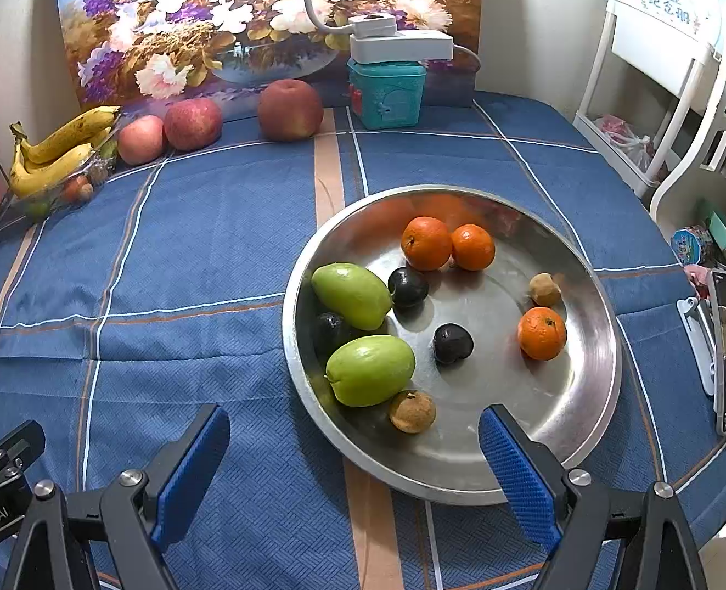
Compute the depth difference, the point at <450, 104> minus the point at <592, 265>. [centimetres] A rough figure will do. -> 16 cm, approximately.
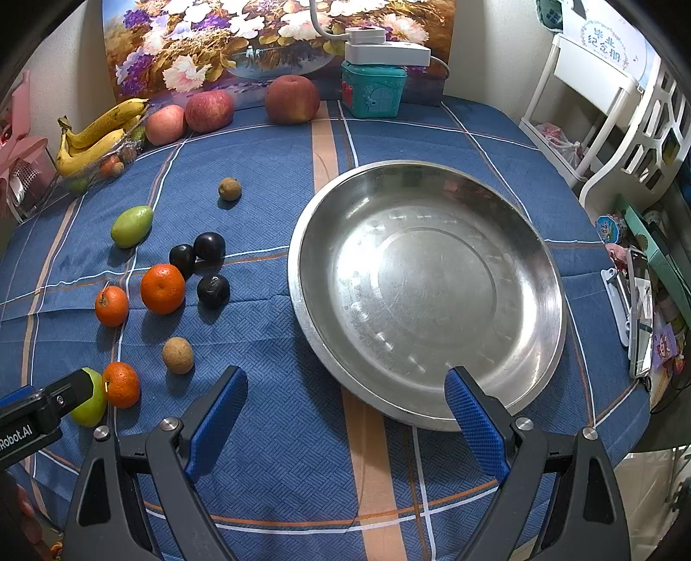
Compute the depth difference, the point at <288, 176> minus the point at <202, 408>. [centimetres] A rough figure will do. -> 17 cm, approximately.
